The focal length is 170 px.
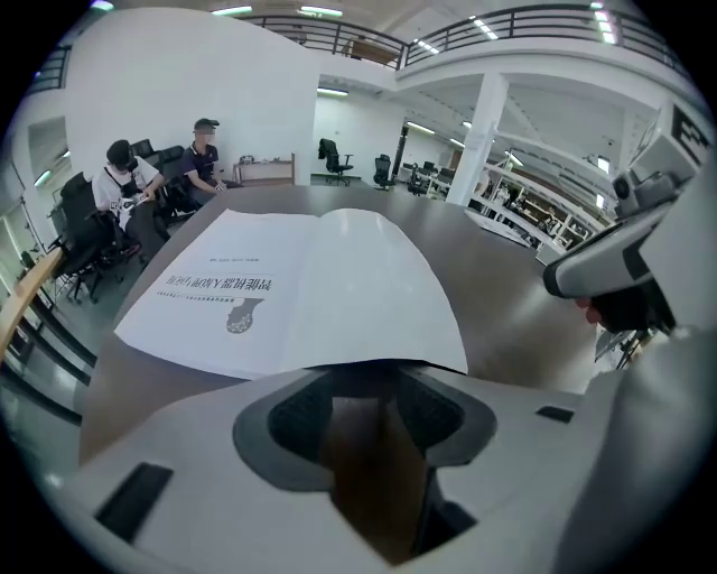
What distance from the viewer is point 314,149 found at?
3684mm

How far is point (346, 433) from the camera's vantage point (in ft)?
0.293

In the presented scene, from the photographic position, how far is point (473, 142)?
152.4 cm

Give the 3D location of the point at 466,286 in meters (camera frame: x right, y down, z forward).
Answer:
(0.159, 0.003, 0.234)

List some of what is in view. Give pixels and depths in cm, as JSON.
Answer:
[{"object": "book", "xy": [292, 285], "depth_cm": 15.8}]

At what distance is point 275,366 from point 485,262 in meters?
0.399

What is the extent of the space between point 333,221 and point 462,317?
0.739ft

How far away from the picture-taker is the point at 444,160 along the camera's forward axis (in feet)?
17.159

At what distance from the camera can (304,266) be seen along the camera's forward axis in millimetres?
180

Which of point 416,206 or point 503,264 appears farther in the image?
point 416,206

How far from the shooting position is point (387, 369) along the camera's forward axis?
0.131 meters

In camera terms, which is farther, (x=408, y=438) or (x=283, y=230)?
(x=283, y=230)

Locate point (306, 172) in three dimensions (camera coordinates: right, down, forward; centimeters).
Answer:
(-74.5, -151.5, 197.3)

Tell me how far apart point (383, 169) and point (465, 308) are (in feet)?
17.225

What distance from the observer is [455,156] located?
509.8 centimetres

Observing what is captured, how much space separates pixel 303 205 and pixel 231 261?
0.803 ft

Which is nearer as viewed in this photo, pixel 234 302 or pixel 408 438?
pixel 408 438

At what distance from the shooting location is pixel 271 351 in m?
0.109
